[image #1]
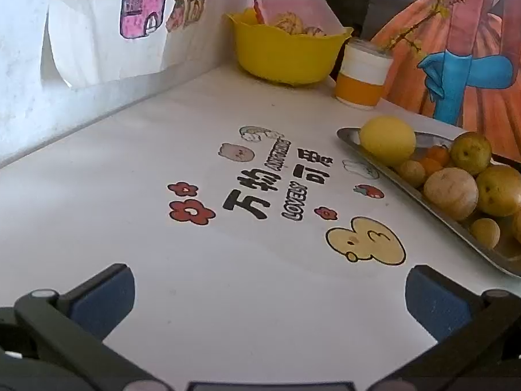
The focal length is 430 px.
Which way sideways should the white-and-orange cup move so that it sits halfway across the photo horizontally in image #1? left
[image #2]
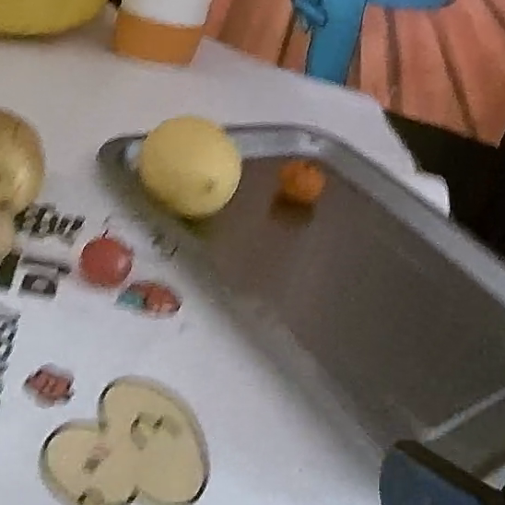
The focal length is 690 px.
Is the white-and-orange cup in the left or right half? left
